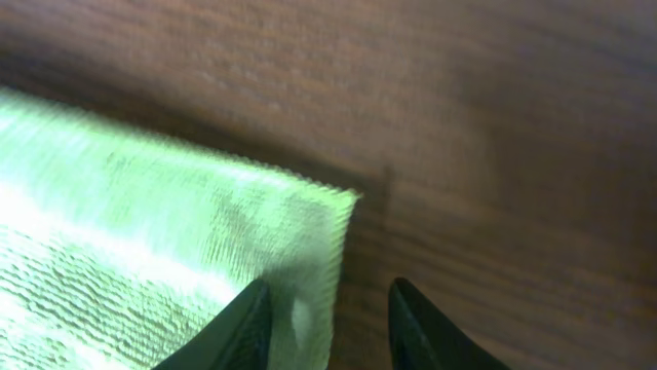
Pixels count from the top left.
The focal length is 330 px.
Please tell me the depth of the surface at 216,110 as seen from the camera. (in millimeters) -> 119mm
Estimate the distance that separates the surface at 60,24 and the surface at 216,110. (in millimeters) -> 71mm
Pick the nearer of the surface at 60,24 and the surface at 248,348. -> the surface at 248,348
